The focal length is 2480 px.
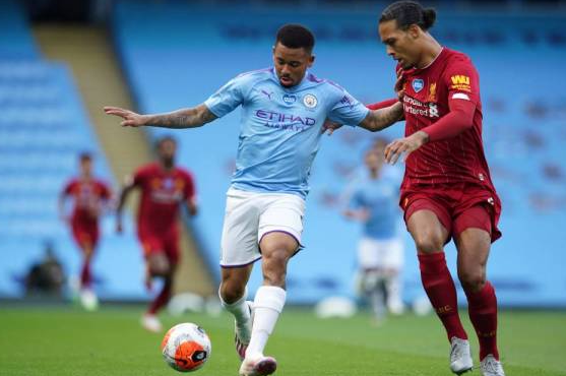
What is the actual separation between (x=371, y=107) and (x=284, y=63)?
5.47 ft

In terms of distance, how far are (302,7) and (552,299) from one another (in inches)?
565

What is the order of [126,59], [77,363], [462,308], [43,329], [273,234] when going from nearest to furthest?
1. [273,234]
2. [77,363]
3. [43,329]
4. [462,308]
5. [126,59]

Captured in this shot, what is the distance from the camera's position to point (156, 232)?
34.9 m

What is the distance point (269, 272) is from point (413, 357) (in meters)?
5.89

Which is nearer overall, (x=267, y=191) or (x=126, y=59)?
(x=267, y=191)

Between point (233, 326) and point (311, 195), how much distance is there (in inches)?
941

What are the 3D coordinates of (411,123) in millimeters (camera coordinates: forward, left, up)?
(18626, -961, 485)

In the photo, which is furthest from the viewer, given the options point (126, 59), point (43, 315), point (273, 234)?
point (126, 59)

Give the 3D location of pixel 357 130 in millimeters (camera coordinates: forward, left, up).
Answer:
(61847, -1850, 1432)

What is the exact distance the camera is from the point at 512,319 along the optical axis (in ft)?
138

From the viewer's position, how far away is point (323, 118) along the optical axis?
19.2 meters

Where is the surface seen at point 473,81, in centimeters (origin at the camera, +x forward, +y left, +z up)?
(1761, -135, 75)

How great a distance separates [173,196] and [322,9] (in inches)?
1299

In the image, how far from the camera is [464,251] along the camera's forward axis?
17.6 metres

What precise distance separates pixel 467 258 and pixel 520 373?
94.7 inches

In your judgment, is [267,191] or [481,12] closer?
[267,191]

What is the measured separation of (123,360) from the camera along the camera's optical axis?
73.7ft

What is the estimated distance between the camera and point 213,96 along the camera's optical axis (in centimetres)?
1895

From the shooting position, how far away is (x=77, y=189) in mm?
47215

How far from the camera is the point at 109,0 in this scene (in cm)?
6763

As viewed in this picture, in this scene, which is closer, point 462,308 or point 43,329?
point 43,329

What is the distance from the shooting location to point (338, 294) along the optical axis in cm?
5494
